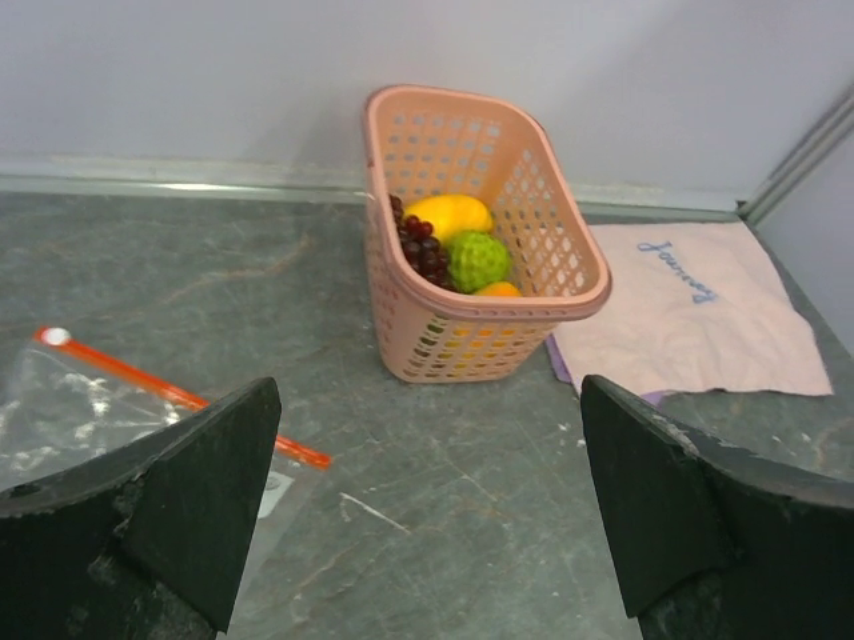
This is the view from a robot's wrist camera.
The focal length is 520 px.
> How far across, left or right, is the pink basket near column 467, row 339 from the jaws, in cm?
3.2 to the right
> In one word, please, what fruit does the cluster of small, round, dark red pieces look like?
Grapes
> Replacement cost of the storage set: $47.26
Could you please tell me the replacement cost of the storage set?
It is $47.26.
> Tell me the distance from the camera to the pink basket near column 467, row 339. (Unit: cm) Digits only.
44.9
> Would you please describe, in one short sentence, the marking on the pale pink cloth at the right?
It has the word "Journey" in blue cursive lettering.
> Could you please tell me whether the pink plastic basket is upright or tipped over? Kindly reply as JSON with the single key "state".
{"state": "upright"}
